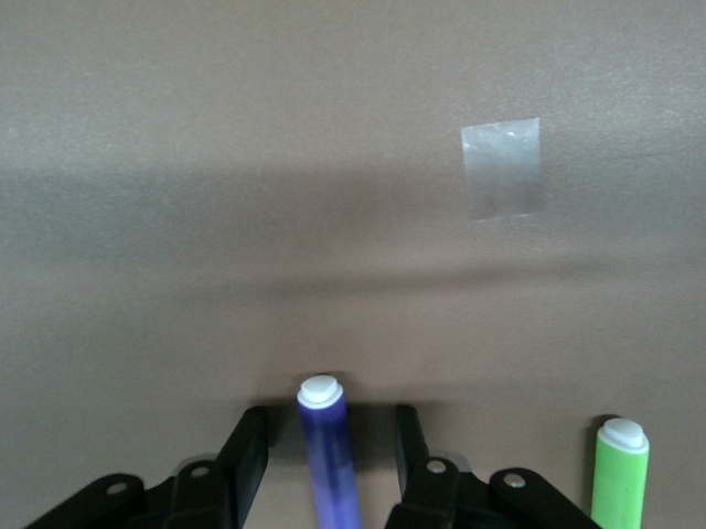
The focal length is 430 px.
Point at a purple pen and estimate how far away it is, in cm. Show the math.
Pixel: (330, 463)
Edge pixels: (307, 457), (351, 450)
Size in pixels = √((351 - 307)² + (457 - 450)²) = 45 px
Actual size ≈ 1.5 cm
Distance from the camera = focal length × actual size / size in pixels = 430 × 1.5 / 45 = 14.3 cm
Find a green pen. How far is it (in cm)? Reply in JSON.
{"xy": [620, 475], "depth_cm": 14.9}
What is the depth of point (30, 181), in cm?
13.5
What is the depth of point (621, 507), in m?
0.152
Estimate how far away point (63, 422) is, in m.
0.154
